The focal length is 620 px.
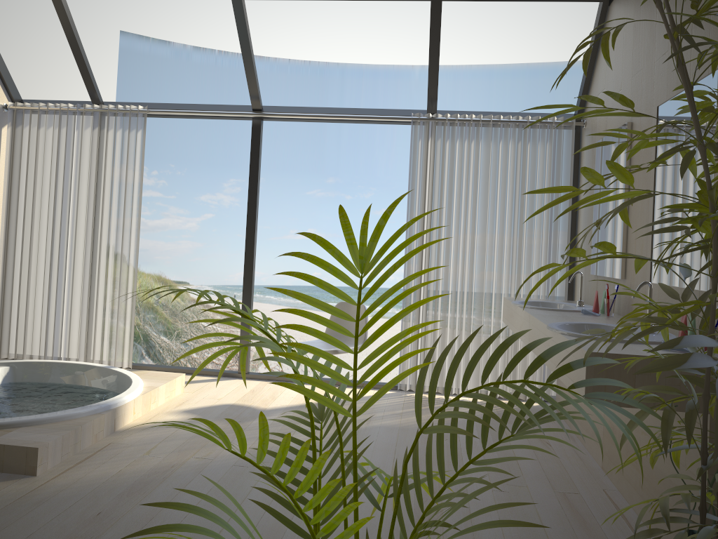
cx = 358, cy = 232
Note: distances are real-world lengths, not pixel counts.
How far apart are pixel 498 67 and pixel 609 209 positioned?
1174cm

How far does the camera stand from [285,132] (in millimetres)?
15094

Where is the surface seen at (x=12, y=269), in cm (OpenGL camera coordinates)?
(-281, -30, -505)

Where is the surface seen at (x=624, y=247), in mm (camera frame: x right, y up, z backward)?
(1460, -83, -3415)

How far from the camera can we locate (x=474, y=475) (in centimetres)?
303

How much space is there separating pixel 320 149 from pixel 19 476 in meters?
12.8

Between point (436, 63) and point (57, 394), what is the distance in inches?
134

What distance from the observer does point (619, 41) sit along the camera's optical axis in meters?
3.75

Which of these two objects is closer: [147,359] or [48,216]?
[48,216]

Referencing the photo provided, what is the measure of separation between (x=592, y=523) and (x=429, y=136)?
9.41 ft

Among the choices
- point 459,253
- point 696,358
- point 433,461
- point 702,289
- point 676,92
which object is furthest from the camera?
point 459,253

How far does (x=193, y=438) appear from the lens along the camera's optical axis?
3.36 m

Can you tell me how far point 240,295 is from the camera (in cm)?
1485

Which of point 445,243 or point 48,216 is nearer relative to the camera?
point 445,243

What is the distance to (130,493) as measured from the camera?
2612 millimetres

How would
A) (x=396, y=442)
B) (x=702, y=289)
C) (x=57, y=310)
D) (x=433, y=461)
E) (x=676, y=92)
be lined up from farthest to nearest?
(x=57, y=310) → (x=396, y=442) → (x=433, y=461) → (x=676, y=92) → (x=702, y=289)

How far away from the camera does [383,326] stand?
37.8 inches

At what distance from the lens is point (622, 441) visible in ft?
3.42

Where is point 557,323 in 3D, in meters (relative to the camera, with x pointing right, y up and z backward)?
(0.89, -0.41, -2.80)

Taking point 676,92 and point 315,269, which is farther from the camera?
point 315,269

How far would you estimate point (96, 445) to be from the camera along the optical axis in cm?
317

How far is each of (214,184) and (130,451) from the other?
12.0 m

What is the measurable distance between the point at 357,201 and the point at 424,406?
36.2 feet
